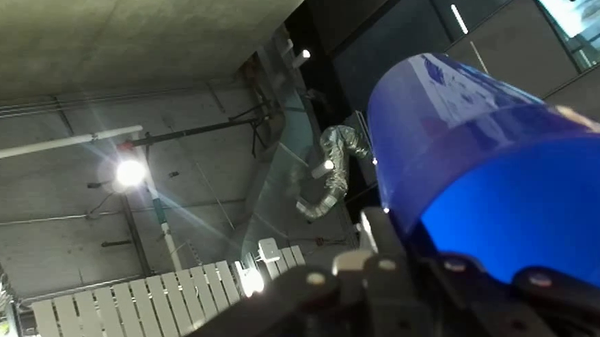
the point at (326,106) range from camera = 6.21 meters.
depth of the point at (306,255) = 5.10 meters.
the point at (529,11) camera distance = 5.05 meters.
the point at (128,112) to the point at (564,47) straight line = 4.26 meters.
